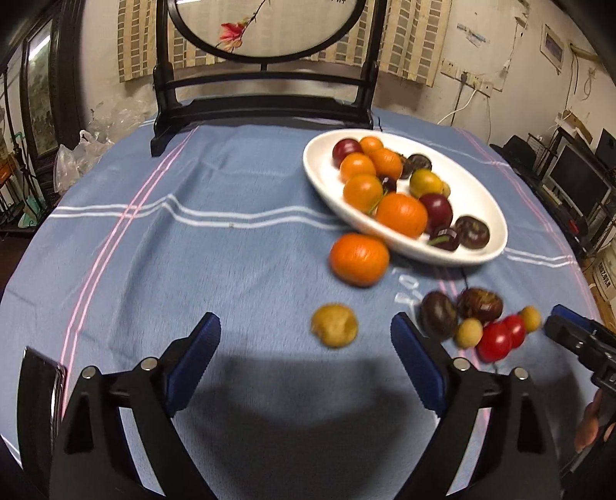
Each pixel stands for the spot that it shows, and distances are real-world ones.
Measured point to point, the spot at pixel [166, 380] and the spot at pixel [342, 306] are 10.5 centimeters apart.
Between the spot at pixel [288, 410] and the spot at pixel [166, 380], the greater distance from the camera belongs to the spot at pixel [288, 410].
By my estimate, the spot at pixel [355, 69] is 76.5 centimeters from the camera.
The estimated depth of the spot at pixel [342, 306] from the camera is 14.0 centimeters.
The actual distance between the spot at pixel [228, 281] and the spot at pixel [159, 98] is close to 33.9 centimeters.
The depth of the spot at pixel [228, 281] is 16.5 centimeters.
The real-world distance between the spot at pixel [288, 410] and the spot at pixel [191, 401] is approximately 5.7 centimeters.
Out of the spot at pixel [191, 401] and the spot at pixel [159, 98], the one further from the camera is the spot at pixel [159, 98].
